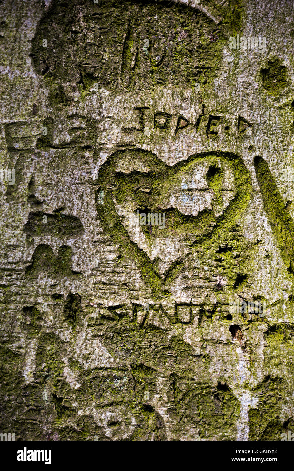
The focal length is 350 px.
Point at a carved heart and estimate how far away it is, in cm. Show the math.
Location: (174, 196)
Edge pixels: (103, 227), (250, 182)
Apparent span = √((250 − 103)² + (227 − 182)²) = 154 px
Physical span ≈ 19.8 cm
Distance from the camera = focal length × physical span ÷ apparent span = 350 × 19.8 ÷ 154 = 45.0 cm
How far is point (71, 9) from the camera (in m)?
0.436
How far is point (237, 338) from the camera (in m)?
0.438
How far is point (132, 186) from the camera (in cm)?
44.4
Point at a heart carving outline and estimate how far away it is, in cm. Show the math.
Location: (152, 199)
Edge pixels: (98, 209), (250, 196)
Apparent span = √((250 − 98)² + (209 − 196)²) = 153 px
Physical span ≈ 19.7 cm
Distance from the camera = focal length × physical span ÷ apparent span = 350 × 19.7 ÷ 153 = 45.1 cm
